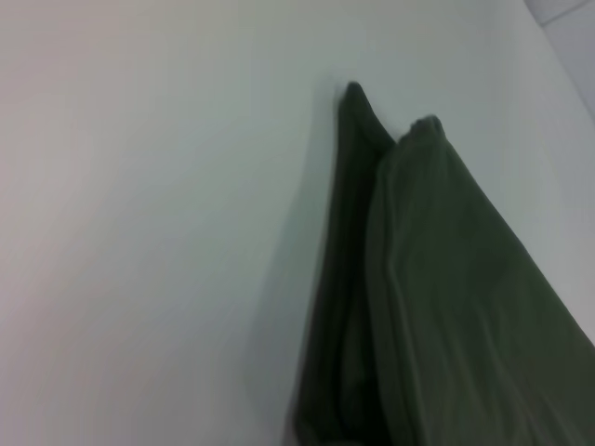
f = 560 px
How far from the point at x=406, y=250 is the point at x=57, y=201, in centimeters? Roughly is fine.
Roughly 15 cm.
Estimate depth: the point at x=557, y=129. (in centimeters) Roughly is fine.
Roughly 74 cm.
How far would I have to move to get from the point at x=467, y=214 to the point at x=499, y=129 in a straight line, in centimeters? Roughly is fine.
Roughly 25 cm.
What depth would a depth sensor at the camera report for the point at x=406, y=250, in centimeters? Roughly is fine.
Roughly 25 cm.
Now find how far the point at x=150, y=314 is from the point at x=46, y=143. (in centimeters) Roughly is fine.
Roughly 6 cm.
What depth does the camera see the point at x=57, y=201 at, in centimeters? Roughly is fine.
Roughly 15 cm.
